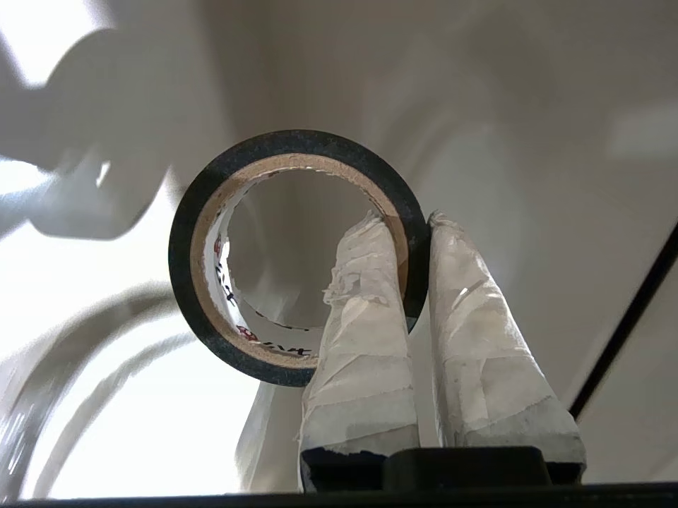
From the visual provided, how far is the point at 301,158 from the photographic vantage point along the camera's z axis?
0.410ft

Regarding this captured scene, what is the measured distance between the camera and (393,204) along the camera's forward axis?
0.123m

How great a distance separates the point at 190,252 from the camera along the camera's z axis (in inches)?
5.06

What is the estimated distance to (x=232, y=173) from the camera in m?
0.126

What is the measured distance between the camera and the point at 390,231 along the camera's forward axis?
0.121 metres

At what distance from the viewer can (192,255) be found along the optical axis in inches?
5.06
